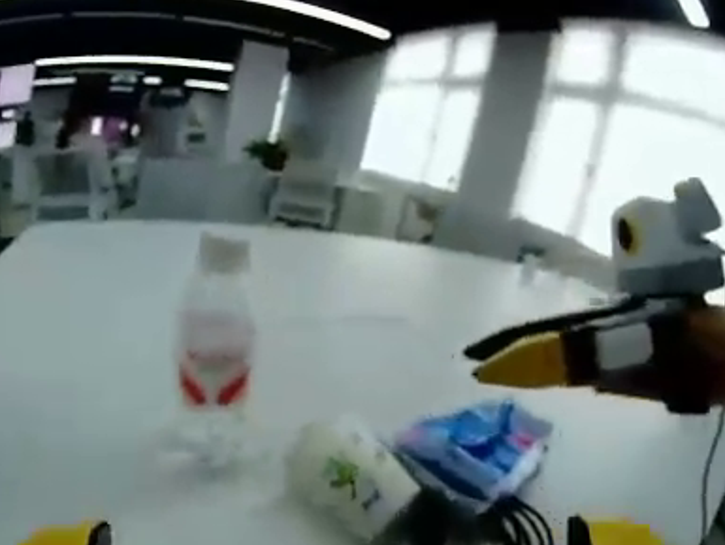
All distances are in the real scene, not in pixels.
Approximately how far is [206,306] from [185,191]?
123.6 centimetres

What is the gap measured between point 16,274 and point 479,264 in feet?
4.408

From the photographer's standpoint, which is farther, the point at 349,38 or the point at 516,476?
the point at 349,38

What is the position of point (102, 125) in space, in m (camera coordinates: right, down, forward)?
(-2.007, -1.306, 2.582)

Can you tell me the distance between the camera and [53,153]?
1827mm

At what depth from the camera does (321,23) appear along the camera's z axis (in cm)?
457.6

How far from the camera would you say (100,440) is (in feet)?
0.835

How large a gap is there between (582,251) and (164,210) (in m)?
2.451

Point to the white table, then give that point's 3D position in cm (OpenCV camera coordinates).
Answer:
(63,438), at (-24.6, 12.4, 23.9)

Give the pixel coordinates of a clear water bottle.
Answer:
(215,353)

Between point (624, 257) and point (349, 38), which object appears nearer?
point (624, 257)

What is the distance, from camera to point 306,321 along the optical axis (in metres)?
0.576

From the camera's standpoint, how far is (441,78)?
3.652 metres

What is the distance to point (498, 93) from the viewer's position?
10.095 ft

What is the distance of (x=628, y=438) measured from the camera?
472 millimetres

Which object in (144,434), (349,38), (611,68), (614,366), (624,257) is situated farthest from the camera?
(349,38)

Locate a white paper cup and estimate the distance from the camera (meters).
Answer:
[345, 476], 0.232 meters

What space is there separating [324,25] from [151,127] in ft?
11.007

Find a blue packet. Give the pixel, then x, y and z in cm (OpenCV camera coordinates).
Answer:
(477, 451), at (9.5, 13.8, 28.8)

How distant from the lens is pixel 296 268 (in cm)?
81.3

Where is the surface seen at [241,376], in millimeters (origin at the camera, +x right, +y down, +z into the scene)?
(-80, 68, 252)
